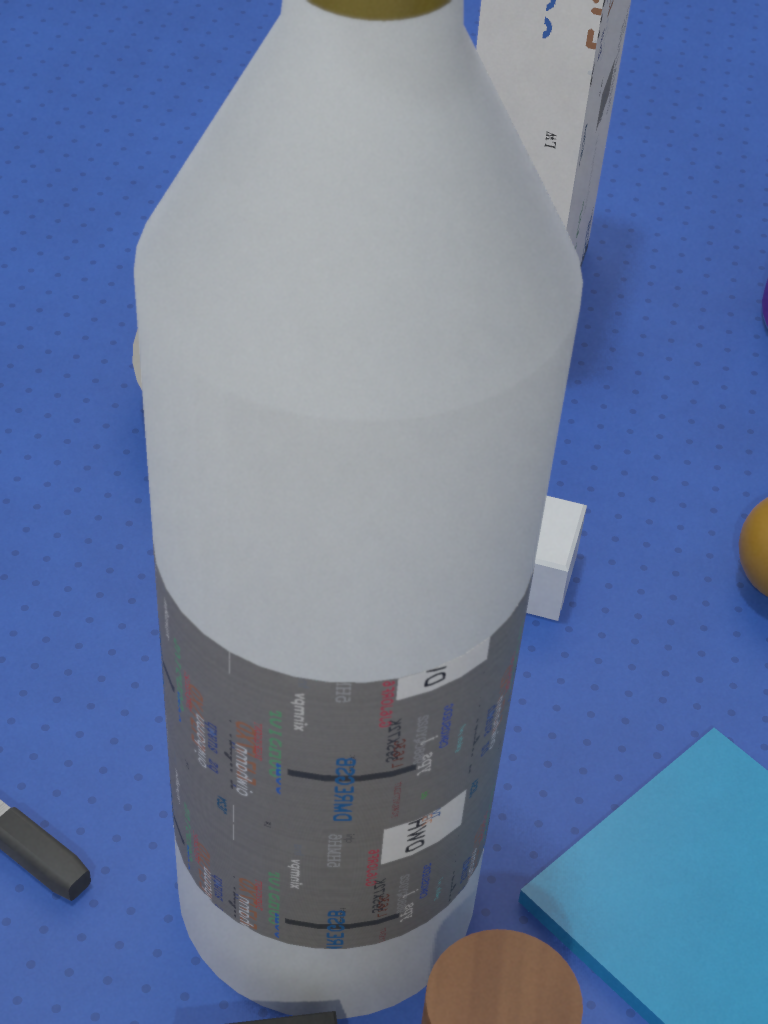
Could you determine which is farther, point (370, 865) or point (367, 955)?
point (367, 955)

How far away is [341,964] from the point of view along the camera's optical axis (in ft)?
1.479

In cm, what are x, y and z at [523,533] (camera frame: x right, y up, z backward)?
(2.9, -0.4, -35.5)

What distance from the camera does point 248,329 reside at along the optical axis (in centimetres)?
30.3

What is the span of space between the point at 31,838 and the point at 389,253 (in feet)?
0.876

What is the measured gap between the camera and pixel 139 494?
1.989ft

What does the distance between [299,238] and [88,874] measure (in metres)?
0.260

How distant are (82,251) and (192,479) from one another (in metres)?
0.387

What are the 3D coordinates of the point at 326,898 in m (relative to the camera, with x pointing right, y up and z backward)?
(-0.014, -0.097, -0.425)

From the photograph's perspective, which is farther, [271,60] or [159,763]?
[159,763]

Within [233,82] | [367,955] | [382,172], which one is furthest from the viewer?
[233,82]

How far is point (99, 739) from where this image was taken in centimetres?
53.4

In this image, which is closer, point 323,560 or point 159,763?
point 323,560

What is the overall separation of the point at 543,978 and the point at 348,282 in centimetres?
19.1

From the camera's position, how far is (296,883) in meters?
0.422

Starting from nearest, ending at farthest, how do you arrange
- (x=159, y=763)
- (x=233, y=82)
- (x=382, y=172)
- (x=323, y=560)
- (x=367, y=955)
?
(x=382, y=172), (x=323, y=560), (x=367, y=955), (x=159, y=763), (x=233, y=82)

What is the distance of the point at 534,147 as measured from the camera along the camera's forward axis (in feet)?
1.891

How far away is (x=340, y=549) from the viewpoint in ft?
1.080

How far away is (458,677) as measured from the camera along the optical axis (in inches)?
14.65

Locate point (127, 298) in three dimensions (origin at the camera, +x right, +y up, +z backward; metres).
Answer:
(-0.103, 0.085, -0.679)

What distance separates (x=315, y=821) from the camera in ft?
1.313

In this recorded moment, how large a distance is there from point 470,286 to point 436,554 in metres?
0.060

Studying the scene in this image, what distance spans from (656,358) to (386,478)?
37.5 cm
